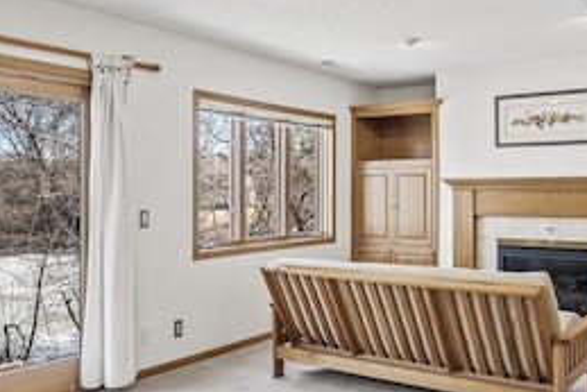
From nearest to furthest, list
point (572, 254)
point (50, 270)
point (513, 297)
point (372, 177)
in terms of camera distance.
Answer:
point (513, 297) → point (50, 270) → point (572, 254) → point (372, 177)

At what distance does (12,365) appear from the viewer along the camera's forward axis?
4052mm

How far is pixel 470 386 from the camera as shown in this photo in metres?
3.61

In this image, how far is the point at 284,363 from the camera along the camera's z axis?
466 centimetres

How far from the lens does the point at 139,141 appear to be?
4.68m

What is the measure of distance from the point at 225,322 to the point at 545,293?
113 inches

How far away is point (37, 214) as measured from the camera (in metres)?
4.17

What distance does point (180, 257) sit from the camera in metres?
4.96

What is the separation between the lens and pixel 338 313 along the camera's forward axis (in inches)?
159

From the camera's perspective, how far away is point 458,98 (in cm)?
621

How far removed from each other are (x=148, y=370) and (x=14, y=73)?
2.09 m

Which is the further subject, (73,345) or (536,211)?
(536,211)

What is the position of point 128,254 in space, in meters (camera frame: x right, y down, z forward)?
(-1.03, 0.38, 4.37)

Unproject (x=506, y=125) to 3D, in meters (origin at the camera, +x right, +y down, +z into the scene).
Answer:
(1.95, -0.64, 5.90)

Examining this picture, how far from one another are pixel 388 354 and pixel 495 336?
79cm

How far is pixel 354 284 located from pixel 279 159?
2561 mm

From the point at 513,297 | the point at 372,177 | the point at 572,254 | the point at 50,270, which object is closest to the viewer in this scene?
the point at 513,297

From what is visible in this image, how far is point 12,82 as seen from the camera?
13.2ft

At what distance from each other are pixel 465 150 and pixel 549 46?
4.23ft

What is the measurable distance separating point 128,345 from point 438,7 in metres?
2.90

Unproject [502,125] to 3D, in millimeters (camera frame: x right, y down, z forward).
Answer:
(1919, -638, 5934)

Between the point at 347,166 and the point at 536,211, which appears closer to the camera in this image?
the point at 536,211
